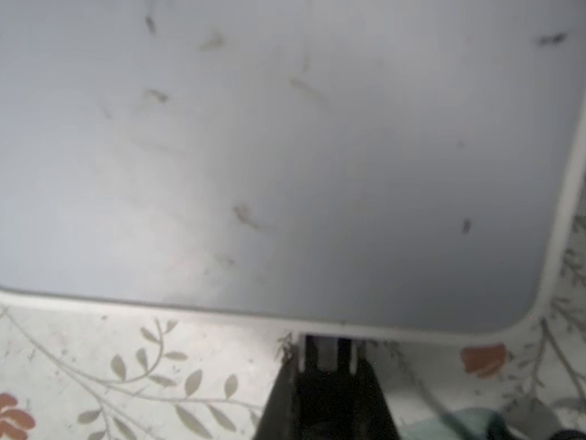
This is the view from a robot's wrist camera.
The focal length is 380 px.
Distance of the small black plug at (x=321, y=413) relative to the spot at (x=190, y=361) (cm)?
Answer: About 3.8 cm apart.
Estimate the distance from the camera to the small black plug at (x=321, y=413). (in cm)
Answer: Roughly 8.5 cm from the viewpoint.
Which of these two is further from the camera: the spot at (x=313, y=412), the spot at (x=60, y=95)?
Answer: The spot at (x=313, y=412), by depth.
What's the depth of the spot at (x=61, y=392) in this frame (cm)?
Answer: That's 11.4 cm.
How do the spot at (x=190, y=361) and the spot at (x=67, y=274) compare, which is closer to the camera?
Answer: Closer: the spot at (x=67, y=274)
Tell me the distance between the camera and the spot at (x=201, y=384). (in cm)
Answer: That's 10.7 cm.
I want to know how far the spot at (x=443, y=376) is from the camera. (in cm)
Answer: The spot at (x=443, y=376) sits about 9.7 cm away.
